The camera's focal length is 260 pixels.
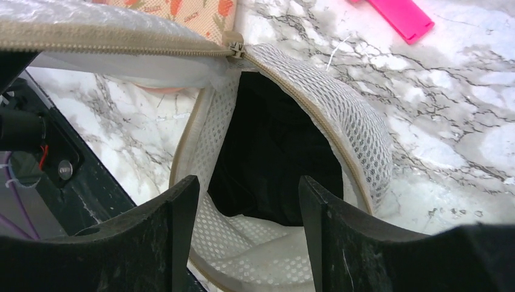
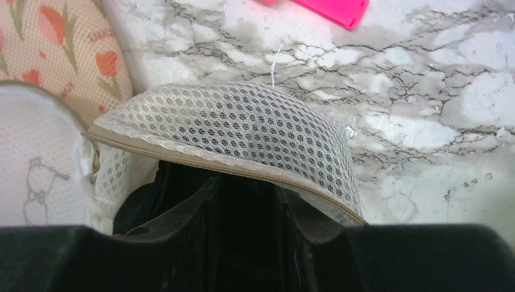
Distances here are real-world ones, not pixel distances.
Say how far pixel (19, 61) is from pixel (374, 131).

0.30 metres

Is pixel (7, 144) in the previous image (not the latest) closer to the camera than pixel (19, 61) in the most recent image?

no

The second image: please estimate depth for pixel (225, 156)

0.12 metres

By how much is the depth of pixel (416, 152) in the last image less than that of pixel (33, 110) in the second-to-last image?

0.19 metres

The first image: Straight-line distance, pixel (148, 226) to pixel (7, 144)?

0.43 metres

